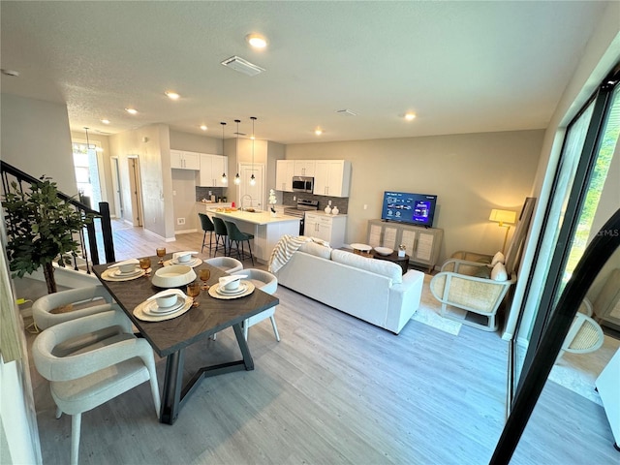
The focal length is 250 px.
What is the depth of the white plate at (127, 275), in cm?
211.3
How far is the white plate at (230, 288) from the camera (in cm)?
192.1
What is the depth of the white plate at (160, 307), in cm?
162.3
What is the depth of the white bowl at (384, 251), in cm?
443.4
